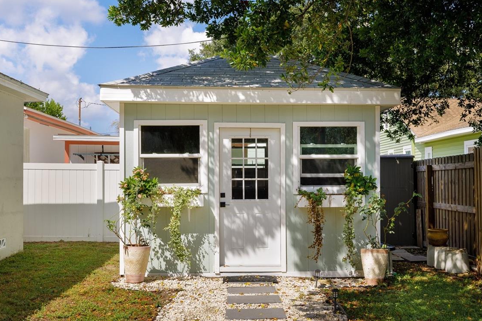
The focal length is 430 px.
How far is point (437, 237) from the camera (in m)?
7.020
